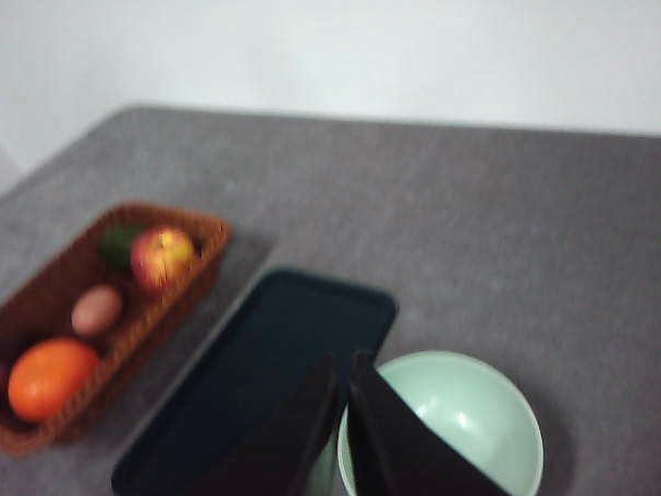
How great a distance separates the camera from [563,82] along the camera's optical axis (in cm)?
60.0

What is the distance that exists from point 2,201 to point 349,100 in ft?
1.976

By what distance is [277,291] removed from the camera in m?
0.543

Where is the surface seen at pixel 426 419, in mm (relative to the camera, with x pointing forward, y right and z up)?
(405, 79, -141)

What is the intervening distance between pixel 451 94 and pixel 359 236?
0.257 metres

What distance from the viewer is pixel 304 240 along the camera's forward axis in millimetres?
599

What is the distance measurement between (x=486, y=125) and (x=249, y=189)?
345mm

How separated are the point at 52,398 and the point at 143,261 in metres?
0.151

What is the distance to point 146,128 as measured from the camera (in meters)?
0.926

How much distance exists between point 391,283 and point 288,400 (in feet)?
1.404

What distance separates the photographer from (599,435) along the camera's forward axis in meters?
0.367

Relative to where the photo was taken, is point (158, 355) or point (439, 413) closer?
point (439, 413)

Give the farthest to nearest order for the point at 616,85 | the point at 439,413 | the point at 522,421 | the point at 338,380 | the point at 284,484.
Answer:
the point at 616,85 → the point at 439,413 → the point at 522,421 → the point at 338,380 → the point at 284,484

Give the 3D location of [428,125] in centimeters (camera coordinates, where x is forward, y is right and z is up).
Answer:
(72.2, 14.4, 17.9)

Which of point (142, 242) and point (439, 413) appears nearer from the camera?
point (439, 413)

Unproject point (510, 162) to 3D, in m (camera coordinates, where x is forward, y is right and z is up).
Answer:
(0.618, 0.226, 0.107)

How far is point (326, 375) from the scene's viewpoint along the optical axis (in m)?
0.110

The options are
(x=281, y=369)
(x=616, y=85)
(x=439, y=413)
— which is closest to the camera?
(x=439, y=413)

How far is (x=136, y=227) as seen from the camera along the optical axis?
1.903 ft

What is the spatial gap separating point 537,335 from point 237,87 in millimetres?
645

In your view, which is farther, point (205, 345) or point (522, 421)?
point (205, 345)

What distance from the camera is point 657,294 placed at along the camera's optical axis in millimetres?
440

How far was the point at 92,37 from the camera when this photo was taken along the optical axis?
3.011ft
